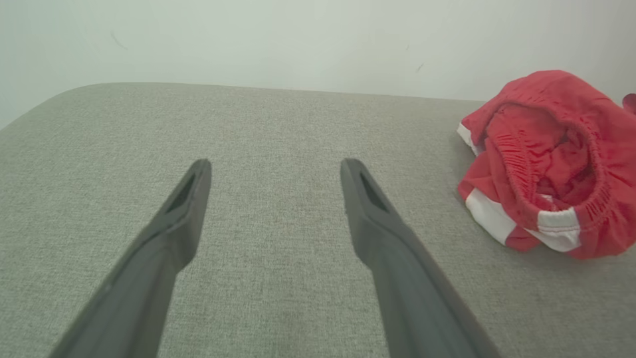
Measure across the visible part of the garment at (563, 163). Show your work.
Actual span ~ 12.5 cm
Opposite edges: (510, 246), (607, 97)
Apparent span = sqrt((607 - 510)**2 + (246 - 97)**2) = 178 px
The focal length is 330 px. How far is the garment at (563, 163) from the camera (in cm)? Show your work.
Depth = focal length * actual span / apparent span = 330 * 12.5 / 178 = 23.2 cm
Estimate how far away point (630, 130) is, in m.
0.206
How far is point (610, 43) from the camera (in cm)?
57.3
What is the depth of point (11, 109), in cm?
69.1
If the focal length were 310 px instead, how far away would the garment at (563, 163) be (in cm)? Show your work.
Depth = focal length * actual span / apparent span = 310 * 12.5 / 178 = 21.8 cm
